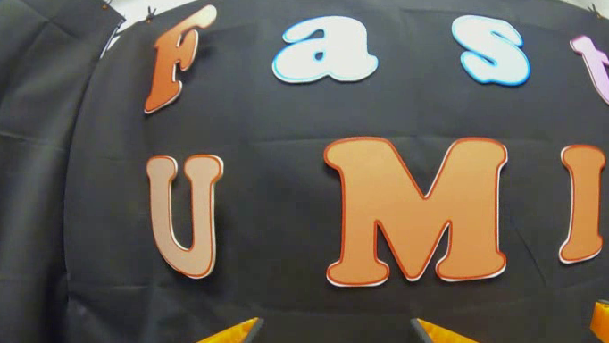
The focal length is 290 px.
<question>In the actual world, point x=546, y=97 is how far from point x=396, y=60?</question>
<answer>About 37.9 centimetres.</answer>
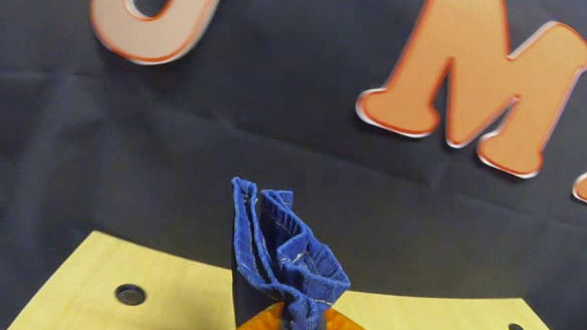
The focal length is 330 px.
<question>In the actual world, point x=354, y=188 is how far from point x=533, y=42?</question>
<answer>About 41.4 centimetres.</answer>
